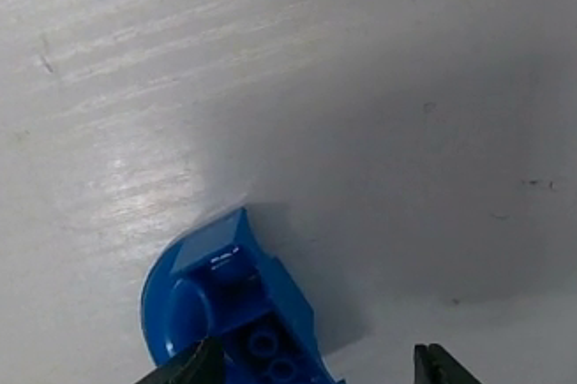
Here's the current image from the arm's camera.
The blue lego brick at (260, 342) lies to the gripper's left.
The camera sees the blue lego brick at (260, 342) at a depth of 15.3 cm.
